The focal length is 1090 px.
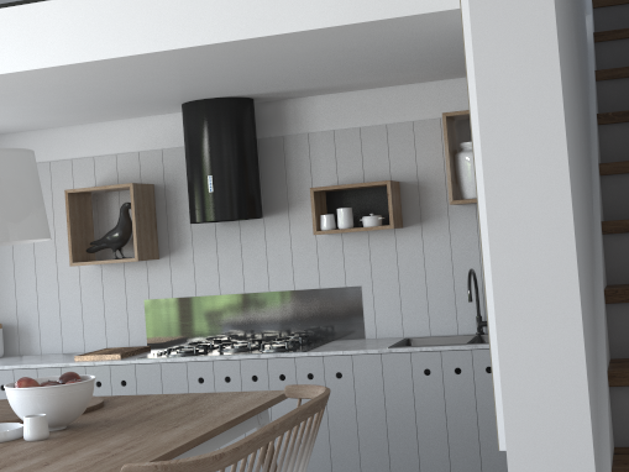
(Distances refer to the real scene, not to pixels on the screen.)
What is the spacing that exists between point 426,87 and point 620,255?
2887 mm

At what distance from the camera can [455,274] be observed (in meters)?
6.03

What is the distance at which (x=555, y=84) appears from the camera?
2277 millimetres

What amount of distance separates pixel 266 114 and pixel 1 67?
1.99 metres

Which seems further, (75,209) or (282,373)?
(75,209)

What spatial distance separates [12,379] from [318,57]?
8.79 feet

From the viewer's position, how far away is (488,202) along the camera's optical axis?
2.32m

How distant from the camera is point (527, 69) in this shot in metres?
2.29

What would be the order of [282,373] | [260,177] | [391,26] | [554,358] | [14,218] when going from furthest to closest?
[260,177] → [282,373] → [391,26] → [14,218] → [554,358]

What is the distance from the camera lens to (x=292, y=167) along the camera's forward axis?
20.6ft

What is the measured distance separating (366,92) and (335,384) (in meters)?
1.67

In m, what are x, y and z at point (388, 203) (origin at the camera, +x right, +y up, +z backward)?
(0.40, 0.18, -5.88)

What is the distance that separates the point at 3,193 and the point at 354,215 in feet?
10.3

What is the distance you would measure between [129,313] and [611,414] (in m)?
4.22

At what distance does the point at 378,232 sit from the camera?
6146mm

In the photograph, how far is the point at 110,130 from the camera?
21.7 ft

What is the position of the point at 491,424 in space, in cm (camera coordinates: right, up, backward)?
(86, -92, -542)

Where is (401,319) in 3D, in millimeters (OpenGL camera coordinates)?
(480, -462, -6120)

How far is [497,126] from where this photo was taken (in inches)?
91.0

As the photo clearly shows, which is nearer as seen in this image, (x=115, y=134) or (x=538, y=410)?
(x=538, y=410)

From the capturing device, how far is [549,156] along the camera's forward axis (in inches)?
89.9

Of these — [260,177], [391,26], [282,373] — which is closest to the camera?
[391,26]
